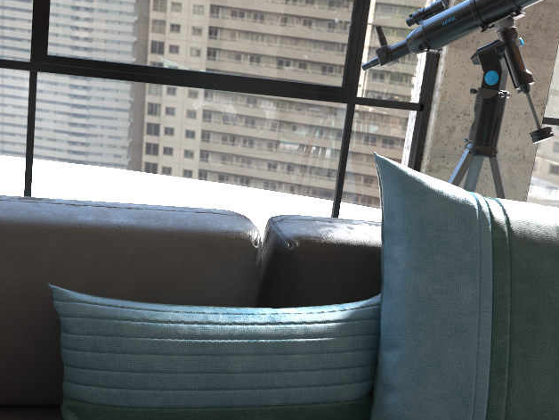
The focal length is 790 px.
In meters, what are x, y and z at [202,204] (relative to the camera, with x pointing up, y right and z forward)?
(0.02, -0.29, 2.94)

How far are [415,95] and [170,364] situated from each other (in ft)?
6.99

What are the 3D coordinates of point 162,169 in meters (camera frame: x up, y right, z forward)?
(0.15, -0.43, 2.87)

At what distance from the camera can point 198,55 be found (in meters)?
2.80

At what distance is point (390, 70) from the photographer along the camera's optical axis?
3002 mm

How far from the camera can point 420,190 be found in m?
1.29

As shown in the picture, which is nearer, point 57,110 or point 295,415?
point 295,415

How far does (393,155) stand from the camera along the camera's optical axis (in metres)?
3.09

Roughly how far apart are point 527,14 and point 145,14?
142cm

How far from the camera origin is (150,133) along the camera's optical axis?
2.82 meters

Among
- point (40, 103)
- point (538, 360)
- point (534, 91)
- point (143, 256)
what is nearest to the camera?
point (538, 360)

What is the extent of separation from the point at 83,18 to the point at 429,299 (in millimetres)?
1878

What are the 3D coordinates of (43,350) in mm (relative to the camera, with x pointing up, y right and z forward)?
(-222, -376, 1241)

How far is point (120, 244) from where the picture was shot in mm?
1275

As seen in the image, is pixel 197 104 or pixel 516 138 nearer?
pixel 197 104

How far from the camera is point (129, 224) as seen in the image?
4.27ft

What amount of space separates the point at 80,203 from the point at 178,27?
5.04ft

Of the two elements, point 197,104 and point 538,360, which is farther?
point 197,104

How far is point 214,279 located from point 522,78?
4.51ft

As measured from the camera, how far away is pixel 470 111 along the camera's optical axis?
3050mm

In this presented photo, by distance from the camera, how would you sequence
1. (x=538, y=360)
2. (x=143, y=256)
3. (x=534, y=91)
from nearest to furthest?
(x=538, y=360)
(x=143, y=256)
(x=534, y=91)

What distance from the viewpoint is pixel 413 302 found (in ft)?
4.03

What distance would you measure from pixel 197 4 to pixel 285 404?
6.19ft
